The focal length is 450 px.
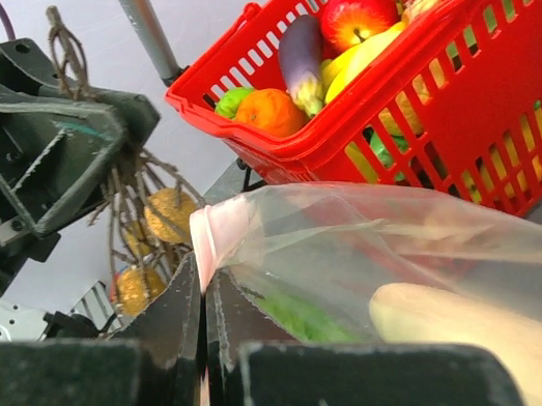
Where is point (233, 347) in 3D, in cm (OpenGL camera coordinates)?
(-0.6, -2.4, -7.2)

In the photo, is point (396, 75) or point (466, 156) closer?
point (396, 75)

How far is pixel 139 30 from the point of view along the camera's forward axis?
21.47 inches

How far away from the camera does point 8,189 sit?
201 millimetres

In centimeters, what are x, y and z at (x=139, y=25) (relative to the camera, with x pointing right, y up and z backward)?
(-16.3, 22.0, -53.8)

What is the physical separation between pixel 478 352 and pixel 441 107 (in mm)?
311

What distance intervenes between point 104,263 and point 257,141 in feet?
2.178

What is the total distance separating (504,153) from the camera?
37.7 cm

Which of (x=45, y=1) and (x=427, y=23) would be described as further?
(x=45, y=1)

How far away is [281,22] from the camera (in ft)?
1.821

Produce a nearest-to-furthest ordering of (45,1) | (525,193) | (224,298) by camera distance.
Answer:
(224,298) < (525,193) < (45,1)

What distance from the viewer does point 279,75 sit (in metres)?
0.564

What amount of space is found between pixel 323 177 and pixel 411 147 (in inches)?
2.89

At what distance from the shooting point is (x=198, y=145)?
896 mm

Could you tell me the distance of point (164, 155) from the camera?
0.864m

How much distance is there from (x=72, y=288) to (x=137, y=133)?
0.757 meters

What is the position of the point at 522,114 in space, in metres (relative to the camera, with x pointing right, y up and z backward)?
(0.189, 0.067, -0.369)

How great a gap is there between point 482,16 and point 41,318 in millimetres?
515

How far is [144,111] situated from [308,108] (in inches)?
9.82

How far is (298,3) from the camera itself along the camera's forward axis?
554 millimetres

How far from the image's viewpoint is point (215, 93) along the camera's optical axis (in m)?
0.541

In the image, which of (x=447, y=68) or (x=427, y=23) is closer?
(x=427, y=23)

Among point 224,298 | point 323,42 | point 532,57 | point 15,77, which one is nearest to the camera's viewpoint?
point 224,298
